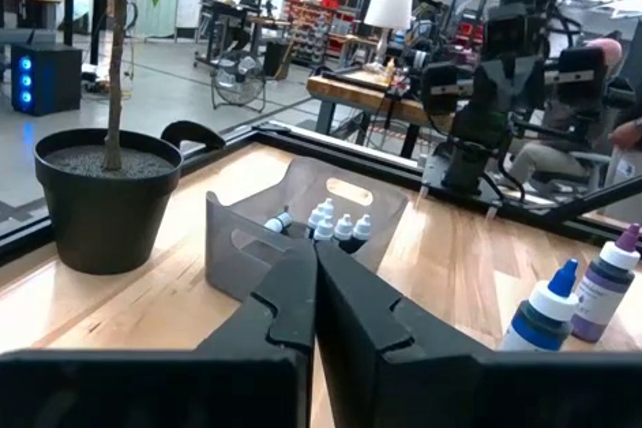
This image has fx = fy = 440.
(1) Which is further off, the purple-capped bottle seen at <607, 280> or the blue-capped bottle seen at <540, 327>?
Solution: The purple-capped bottle
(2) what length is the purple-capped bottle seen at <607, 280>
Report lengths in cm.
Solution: 12.0 cm
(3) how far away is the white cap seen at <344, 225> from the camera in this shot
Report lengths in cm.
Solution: 46.7 cm
